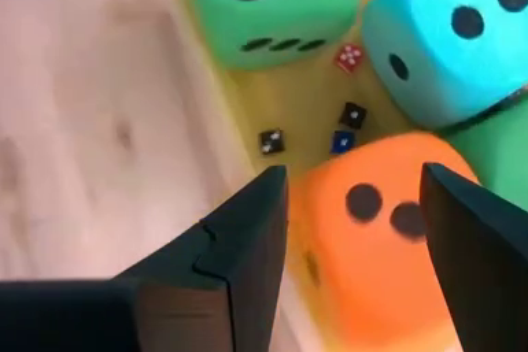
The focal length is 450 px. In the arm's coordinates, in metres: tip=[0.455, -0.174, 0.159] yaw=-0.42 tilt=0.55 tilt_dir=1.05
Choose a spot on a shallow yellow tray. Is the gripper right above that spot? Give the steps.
Shallow yellow tray: pixel (244, 95)
Going straight down, the gripper lands at: (336, 196)
Gap right in the image: about -0.049 m
Gap up in the image: about 0.061 m
Image right, in the arm's axes = (cos(yaw), sin(yaw)) = (cos(-0.42), sin(-0.42)) = (0.913, -0.408)
Image up, in the arm's axes = (-sin(yaw), cos(yaw)) = (0.408, 0.913)
Move = gap right * image right + gap up * image up = -0.049 * (0.913, -0.408) + 0.061 * (0.408, 0.913) = (-0.020, 0.076) m
Goal = tip + move = (0.455, -0.174) + (-0.020, 0.076) = (0.435, -0.098) m
Length of the move = sqrt((-0.020)^2 + 0.076^2) = 0.079 m
Lined up (within 0.02 m)? 0.079 >= 0.02, so no
